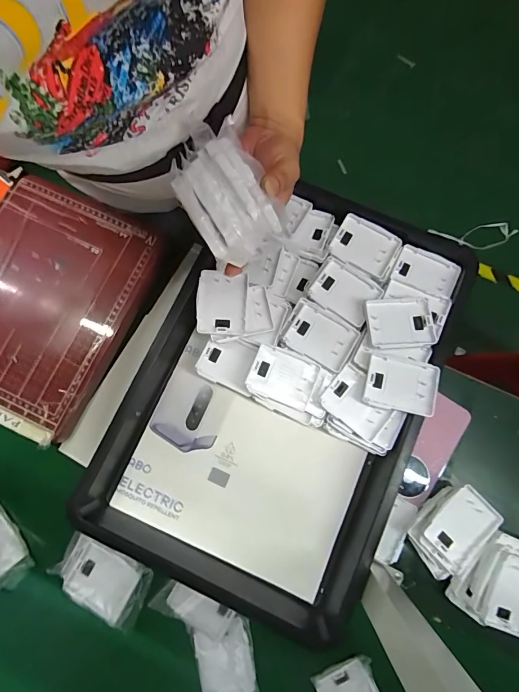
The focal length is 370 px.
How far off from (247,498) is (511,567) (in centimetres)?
33.8

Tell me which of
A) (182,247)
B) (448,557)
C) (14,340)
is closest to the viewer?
(448,557)

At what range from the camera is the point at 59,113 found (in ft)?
0.76

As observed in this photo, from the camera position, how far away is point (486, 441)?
58.6cm

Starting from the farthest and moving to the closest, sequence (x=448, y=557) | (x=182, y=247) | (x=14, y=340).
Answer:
(x=182, y=247) > (x=14, y=340) > (x=448, y=557)

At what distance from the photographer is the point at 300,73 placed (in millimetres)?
384

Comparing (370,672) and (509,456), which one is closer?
(370,672)

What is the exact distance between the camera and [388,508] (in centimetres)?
45.9

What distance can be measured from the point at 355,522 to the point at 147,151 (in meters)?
0.51

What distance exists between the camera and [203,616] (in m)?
0.49

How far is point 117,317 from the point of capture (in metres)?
0.54

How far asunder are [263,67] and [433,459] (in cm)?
52.1

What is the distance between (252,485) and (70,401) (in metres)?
0.28

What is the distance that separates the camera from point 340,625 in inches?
17.52

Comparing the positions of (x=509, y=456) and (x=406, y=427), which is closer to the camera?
(x=406, y=427)

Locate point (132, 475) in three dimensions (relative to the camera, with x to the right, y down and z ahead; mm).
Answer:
(-181, 183, 526)

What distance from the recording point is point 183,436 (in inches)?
21.13

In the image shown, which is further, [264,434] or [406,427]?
[264,434]

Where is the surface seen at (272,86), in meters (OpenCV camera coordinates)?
(0.014, -0.271, 0.386)

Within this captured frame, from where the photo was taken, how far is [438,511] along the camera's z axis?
0.46 metres

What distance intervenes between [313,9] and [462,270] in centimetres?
36.5

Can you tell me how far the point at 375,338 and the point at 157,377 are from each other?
310 mm

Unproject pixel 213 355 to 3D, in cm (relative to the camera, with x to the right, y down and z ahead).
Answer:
(-6.6, 1.3, 53.2)
